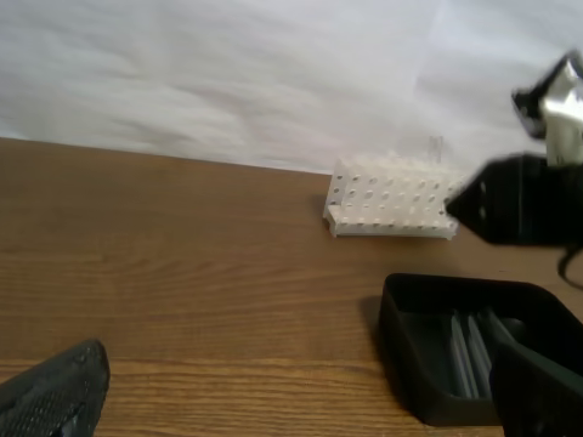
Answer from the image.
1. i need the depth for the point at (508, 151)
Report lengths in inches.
26.8in
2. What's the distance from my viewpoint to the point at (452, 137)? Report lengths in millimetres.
654mm
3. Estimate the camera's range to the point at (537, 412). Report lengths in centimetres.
7.4cm
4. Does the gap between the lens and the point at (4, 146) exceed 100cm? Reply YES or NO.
NO
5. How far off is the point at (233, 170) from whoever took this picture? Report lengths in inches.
24.3in
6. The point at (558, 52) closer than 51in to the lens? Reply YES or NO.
YES
